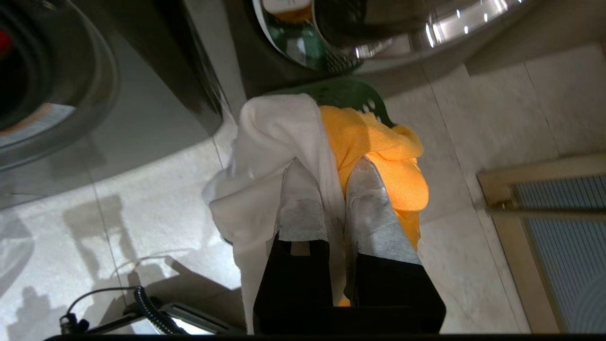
Quick one: depth of the wooden-framed panel at pixel column 545, row 228? Tell me briefly.

It's roughly 74.8 centimetres from the lens.

I need to know if pixel column 123, row 276 is closer than 50 centimetres to the camera. Reply YES or NO.

NO

I'm wondering how far pixel column 202, row 271 is from the wooden-framed panel at pixel column 545, row 228. Tell me briefly.

My estimate is 87.8 centimetres.

Tell me how far it is between pixel column 172, row 36 and pixel column 11, row 136. Tell me briefly.

Somewhere around 33.5 centimetres.

Work out how far pixel column 175, row 124 is from pixel column 123, row 276. Tell me briefly.

Roughly 44.1 centimetres.

which one is more distant pixel column 11, row 244 or pixel column 59, row 142
Tell me briefly.

It would be pixel column 11, row 244.

What's the range from the camera to pixel column 202, row 271? Tell me briefly.

80.4 centimetres or so.

What's the distance between pixel column 11, row 244 and pixel column 59, row 142? Tell me briefly.

I'd say 47.2 centimetres.

